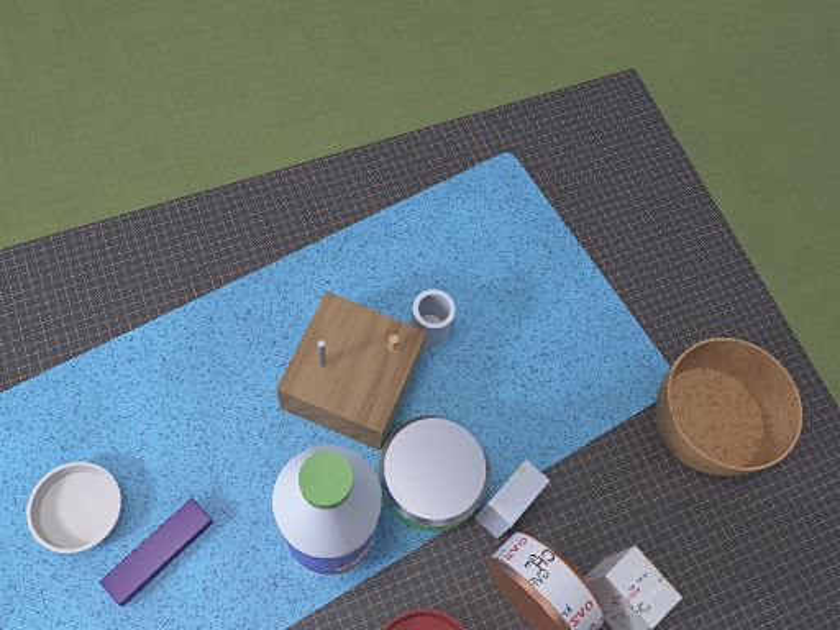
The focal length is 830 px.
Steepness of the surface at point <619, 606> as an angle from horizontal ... 90°
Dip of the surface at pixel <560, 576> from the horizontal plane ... 5°
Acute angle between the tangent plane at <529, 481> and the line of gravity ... 90°
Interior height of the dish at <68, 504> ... 0.5 inches
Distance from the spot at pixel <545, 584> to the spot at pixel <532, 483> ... 2.9 inches
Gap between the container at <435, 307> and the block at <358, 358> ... 0.3 inches
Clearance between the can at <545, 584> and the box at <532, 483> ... 0.2 inches
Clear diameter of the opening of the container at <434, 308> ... 1.0 inches
